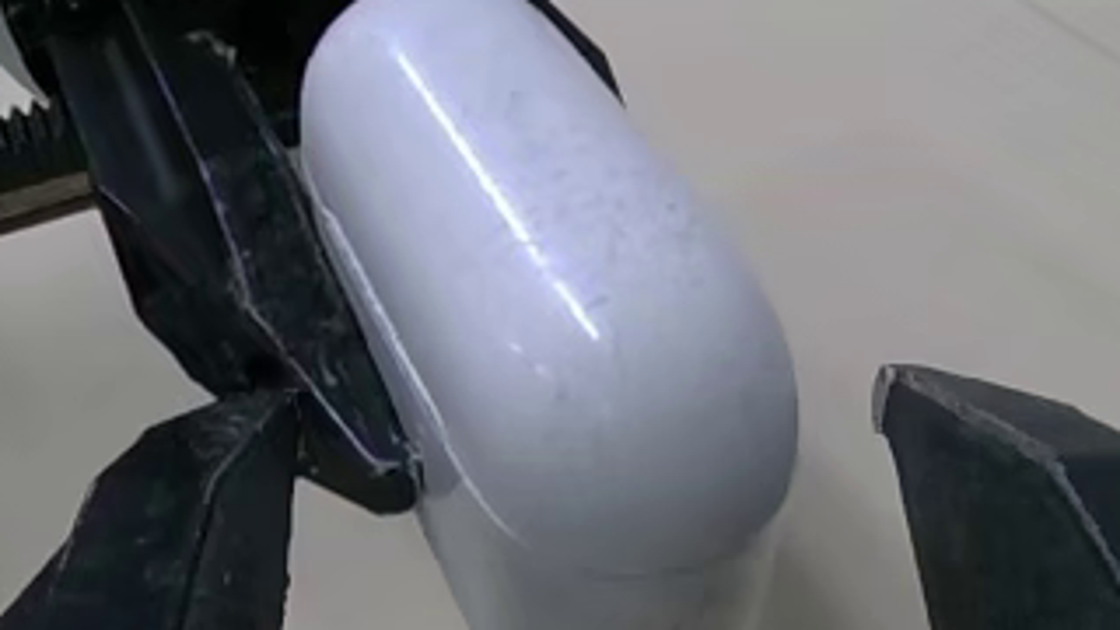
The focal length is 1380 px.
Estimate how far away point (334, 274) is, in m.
0.107
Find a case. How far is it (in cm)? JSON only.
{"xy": [551, 334], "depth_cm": 8.3}
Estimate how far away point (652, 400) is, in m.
0.081
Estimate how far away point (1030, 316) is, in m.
0.297
